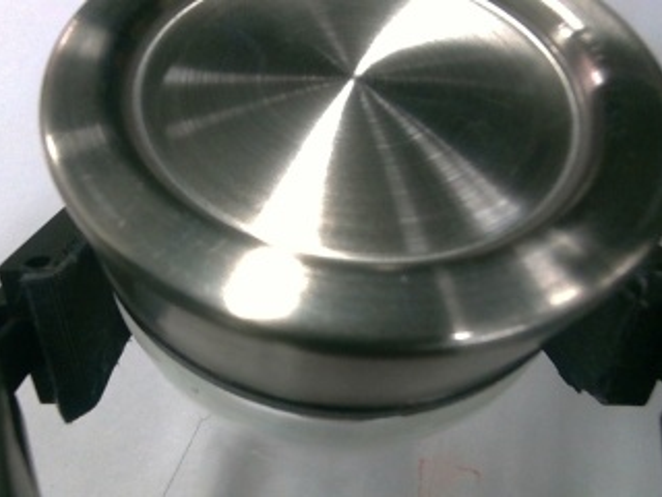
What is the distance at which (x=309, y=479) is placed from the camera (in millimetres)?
172

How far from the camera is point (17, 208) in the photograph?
0.211 m

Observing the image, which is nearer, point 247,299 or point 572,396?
point 247,299

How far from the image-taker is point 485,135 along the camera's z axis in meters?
0.066

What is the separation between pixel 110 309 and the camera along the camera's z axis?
8.3 cm

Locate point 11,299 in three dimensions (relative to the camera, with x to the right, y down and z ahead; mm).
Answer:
(-53, 8, 70)

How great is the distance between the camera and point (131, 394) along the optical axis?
0.178m

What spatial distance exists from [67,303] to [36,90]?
24.3 cm

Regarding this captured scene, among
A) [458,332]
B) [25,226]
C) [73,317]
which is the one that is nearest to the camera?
[458,332]

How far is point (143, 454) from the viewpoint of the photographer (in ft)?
0.551

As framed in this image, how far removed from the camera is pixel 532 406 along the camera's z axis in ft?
0.650

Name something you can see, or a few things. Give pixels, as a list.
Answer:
- brushed lid (352, 114)

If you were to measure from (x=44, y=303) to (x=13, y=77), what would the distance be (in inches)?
10.16

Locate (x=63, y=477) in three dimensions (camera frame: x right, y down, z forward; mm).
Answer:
(-101, 86, 160)

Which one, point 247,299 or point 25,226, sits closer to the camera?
point 247,299

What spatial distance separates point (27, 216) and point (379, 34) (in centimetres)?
21.0

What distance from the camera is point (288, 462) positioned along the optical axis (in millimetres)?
174

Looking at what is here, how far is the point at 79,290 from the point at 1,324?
0.013 metres
